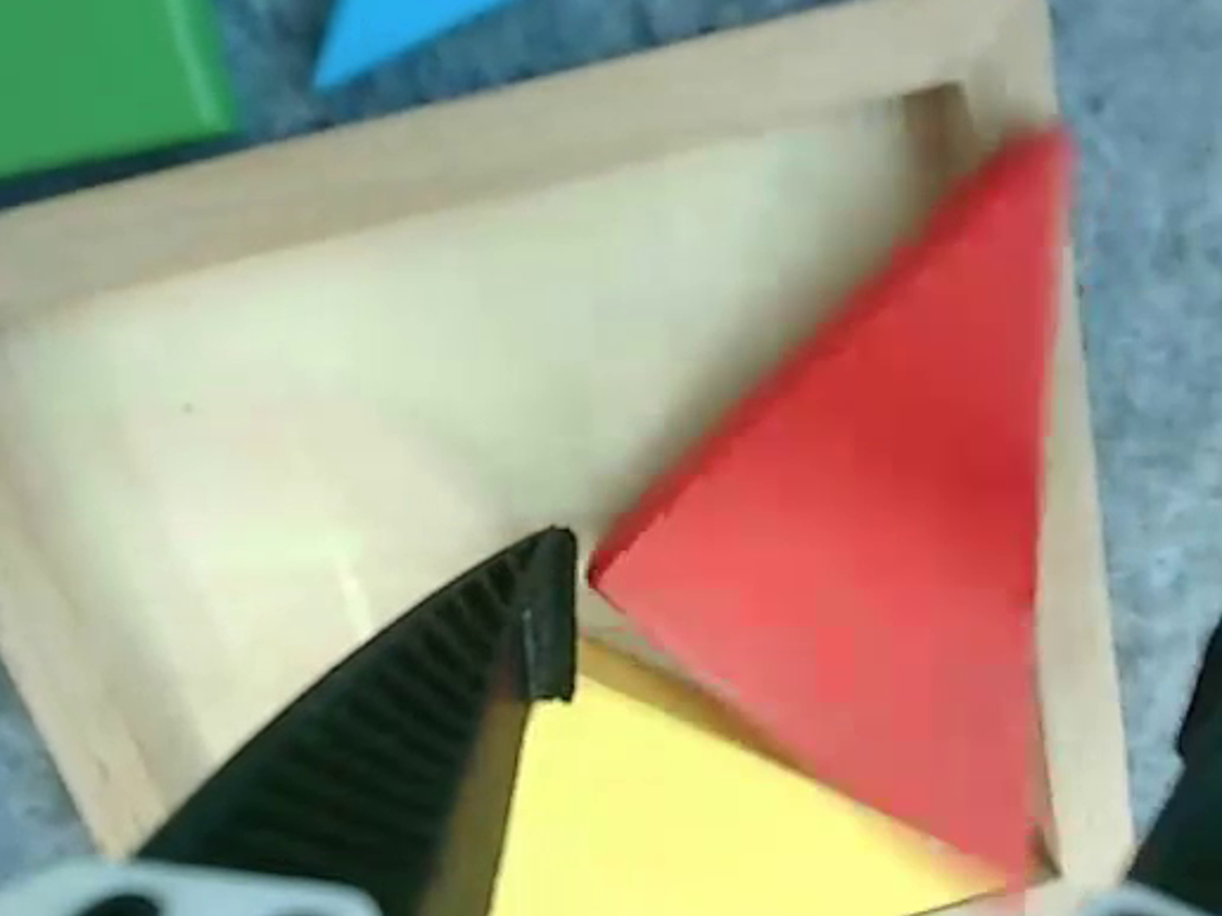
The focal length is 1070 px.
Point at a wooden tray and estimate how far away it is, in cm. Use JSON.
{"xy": [212, 409], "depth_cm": 11.4}
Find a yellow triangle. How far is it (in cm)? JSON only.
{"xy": [656, 817], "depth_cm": 12.7}
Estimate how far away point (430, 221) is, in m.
0.109
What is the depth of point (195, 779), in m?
0.126
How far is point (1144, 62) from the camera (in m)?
0.117
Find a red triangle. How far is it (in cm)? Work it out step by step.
Position in the image: (834, 563)
Endpoints: (658, 484), (1037, 506)
Apparent size = √((1037 - 658)² + (506 - 484)²) = 380 px
Physical size ≈ 4.2 cm
Distance = focal length × physical size / apparent size = 1070 × 4.2 / 380 = 11.8 cm
